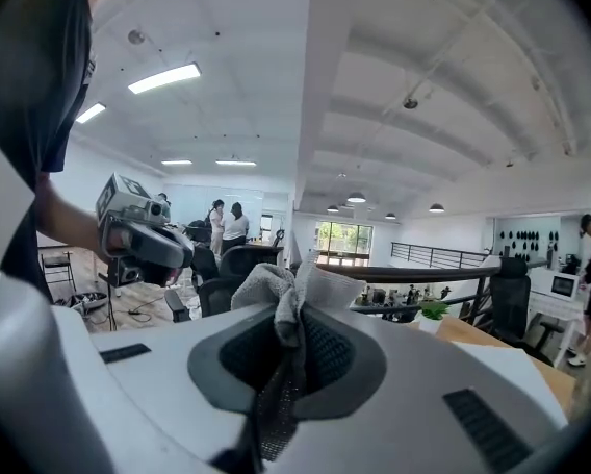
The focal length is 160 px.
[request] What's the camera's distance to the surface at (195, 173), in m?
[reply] ~5.08m.
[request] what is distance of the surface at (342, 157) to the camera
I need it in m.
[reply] ~4.37m.
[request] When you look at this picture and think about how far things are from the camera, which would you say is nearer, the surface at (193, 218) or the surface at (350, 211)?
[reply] The surface at (193, 218).
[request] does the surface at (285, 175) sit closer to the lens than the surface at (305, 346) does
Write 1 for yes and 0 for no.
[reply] 0
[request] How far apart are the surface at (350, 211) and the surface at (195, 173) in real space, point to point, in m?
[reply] ~6.68m.
